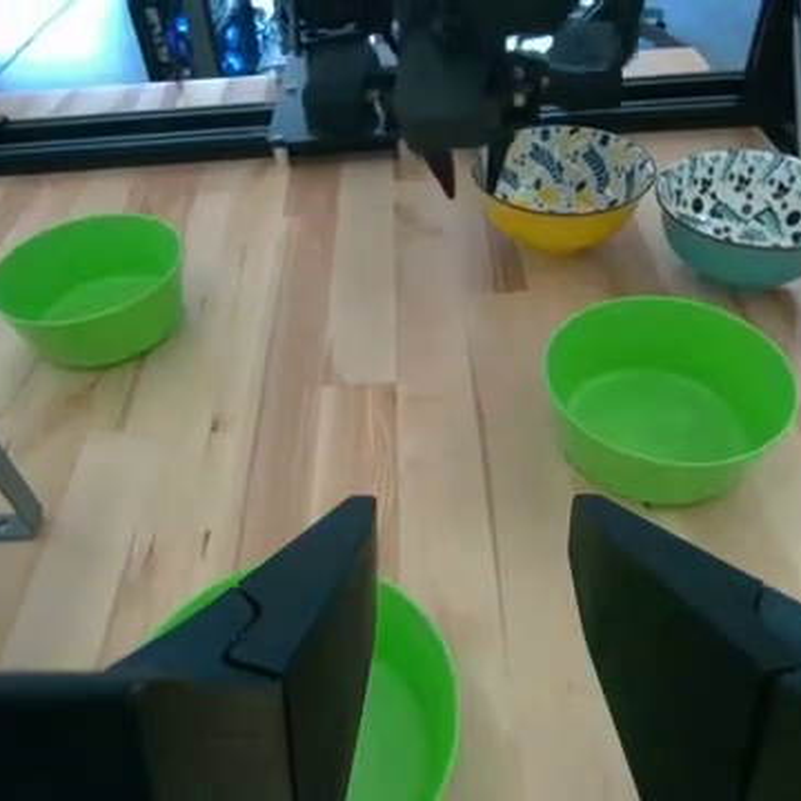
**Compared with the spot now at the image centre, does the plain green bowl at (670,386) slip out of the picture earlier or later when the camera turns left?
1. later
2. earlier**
2

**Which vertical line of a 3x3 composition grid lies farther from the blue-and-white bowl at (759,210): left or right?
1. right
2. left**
2

